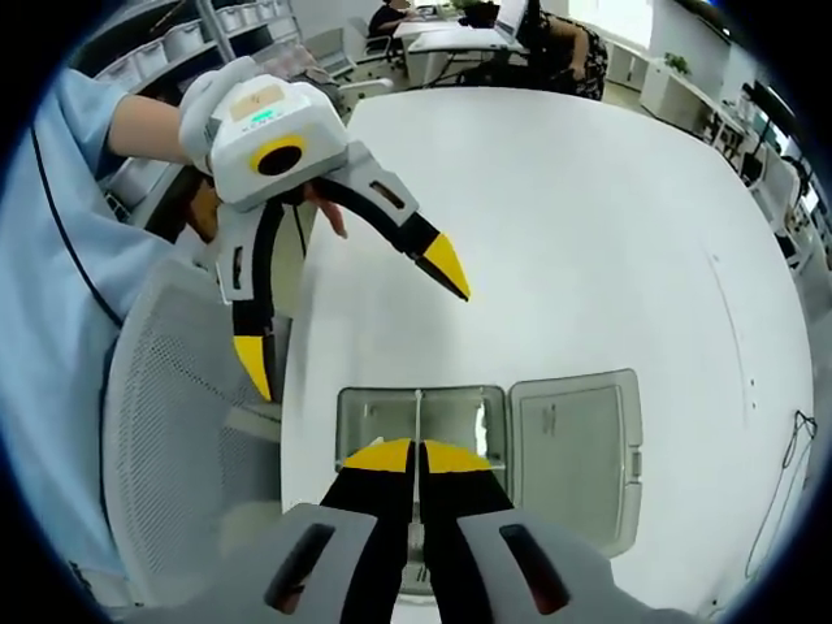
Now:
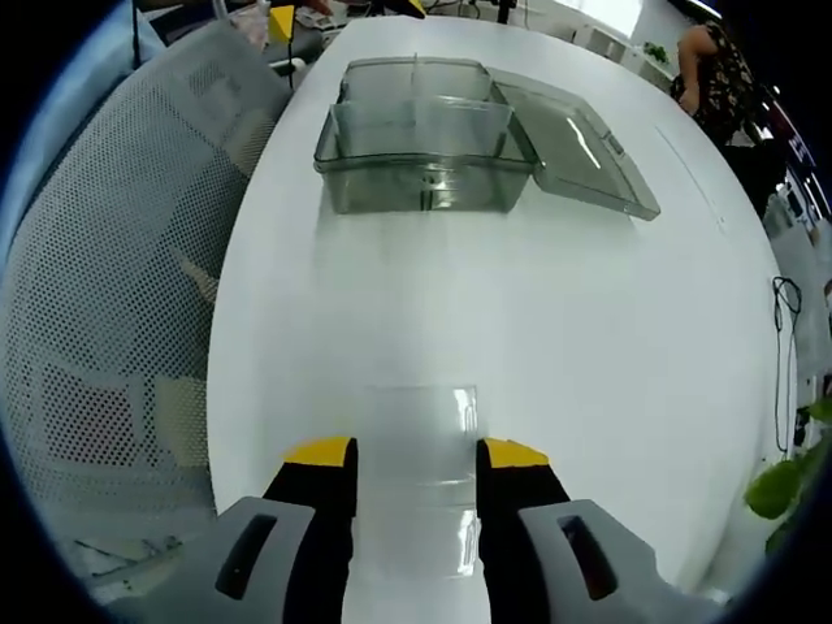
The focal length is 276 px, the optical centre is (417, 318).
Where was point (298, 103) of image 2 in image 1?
[297, 367]
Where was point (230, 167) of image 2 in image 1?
[252, 433]
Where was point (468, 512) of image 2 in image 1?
out of view
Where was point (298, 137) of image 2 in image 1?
[310, 449]
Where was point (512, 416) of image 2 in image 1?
out of view
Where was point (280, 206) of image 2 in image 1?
hidden
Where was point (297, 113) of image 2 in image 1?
[299, 395]
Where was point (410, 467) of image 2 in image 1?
out of view
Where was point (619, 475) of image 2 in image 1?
out of view
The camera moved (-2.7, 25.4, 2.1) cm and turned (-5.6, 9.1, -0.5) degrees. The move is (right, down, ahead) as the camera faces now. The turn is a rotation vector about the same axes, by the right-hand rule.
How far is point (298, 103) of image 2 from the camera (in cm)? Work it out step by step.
Same point in image 1: (297, 367)
Lens distortion: too large to triangulate
Depth ~ 20.8 cm
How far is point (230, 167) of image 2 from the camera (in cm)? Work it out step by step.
Same point in image 1: (252, 433)
Lens distortion: too large to triangulate
Depth ~ 20.0 cm
